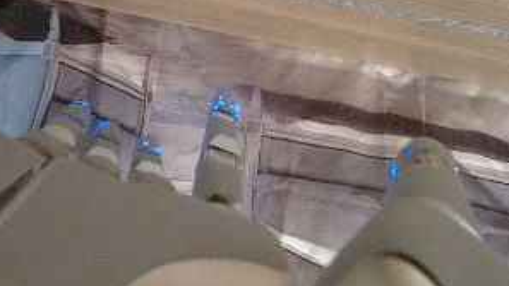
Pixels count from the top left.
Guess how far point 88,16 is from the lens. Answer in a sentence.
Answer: The camera is 0.574 m from point 88,16.
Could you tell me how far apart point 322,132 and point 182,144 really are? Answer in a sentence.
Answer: I'd say 0.222 m.
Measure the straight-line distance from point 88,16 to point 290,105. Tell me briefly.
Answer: Somewhere around 0.353 m.
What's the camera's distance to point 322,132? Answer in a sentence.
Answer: I'd estimate 0.607 m.
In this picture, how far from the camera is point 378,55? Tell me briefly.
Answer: About 0.594 m.
